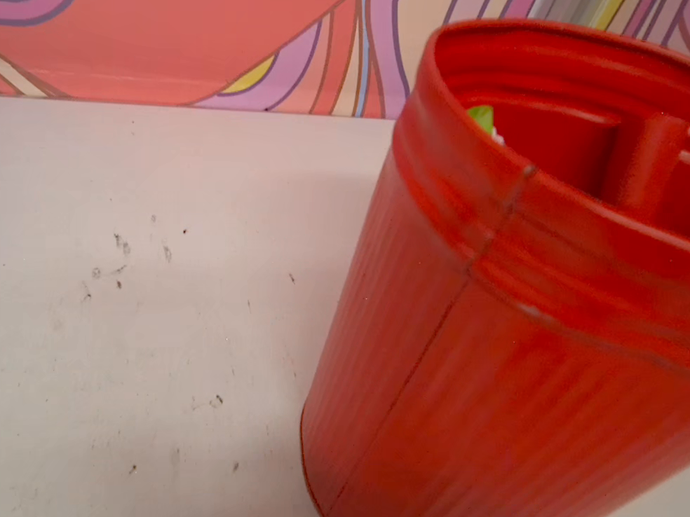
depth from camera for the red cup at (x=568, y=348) Roughly 9.4 cm.
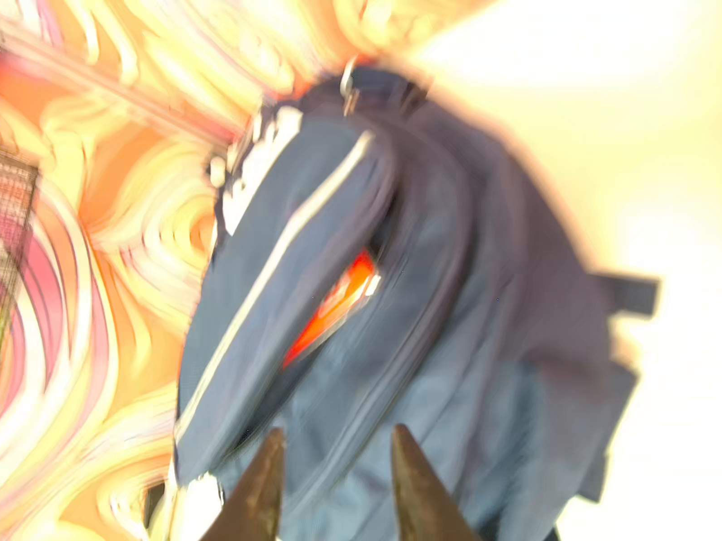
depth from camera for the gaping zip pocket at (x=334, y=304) Roughly 17.0 cm.
